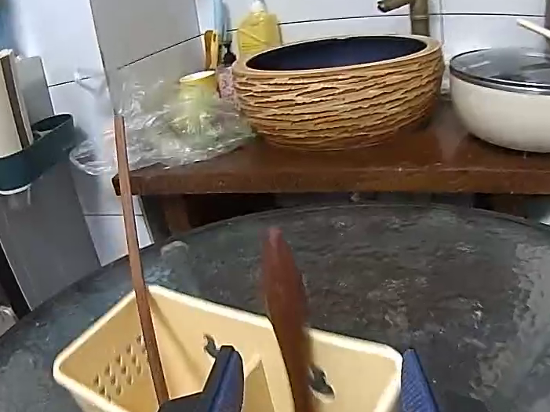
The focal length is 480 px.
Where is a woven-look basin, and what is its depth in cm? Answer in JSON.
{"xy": [340, 87], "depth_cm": 69.5}
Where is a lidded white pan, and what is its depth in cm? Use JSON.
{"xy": [533, 99], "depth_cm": 61.3}
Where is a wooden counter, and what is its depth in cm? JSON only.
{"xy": [360, 173], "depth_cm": 71.4}
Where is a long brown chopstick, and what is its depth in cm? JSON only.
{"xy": [135, 260], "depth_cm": 22.6}
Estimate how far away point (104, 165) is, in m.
0.846
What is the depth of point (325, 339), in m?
0.194
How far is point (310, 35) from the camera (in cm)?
107.2
